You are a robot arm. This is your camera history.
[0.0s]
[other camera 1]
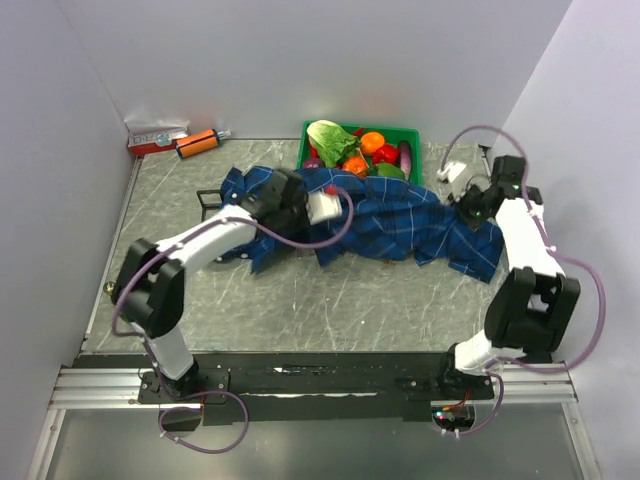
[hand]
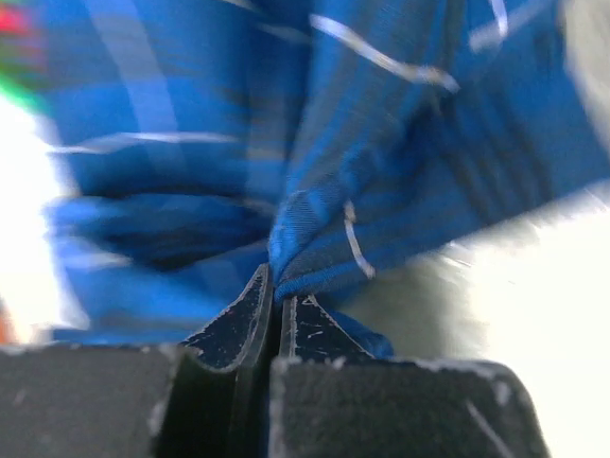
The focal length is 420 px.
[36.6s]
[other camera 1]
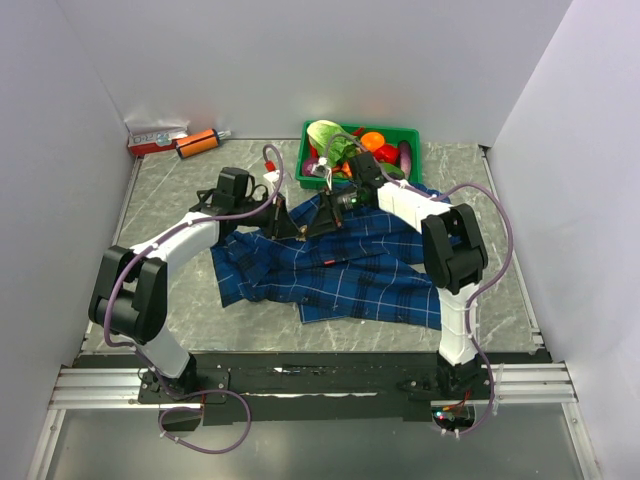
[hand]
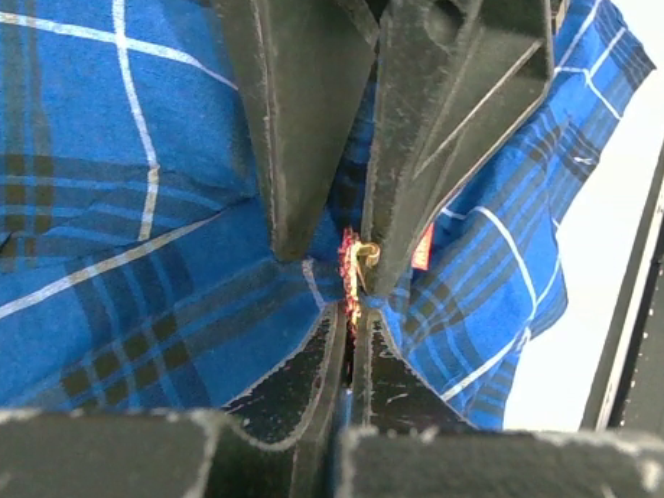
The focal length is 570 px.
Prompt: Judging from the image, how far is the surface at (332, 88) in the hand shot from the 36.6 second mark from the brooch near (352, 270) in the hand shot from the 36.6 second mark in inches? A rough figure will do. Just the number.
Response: 2

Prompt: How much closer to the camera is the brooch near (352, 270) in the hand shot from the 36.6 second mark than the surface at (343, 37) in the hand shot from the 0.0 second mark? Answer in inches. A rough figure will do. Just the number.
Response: 1

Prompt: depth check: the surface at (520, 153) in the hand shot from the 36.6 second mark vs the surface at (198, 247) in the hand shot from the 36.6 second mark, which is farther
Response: surface at (520, 153) in the hand shot from the 36.6 second mark

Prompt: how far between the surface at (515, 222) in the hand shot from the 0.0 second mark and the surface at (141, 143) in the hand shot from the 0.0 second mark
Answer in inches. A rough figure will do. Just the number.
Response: 8

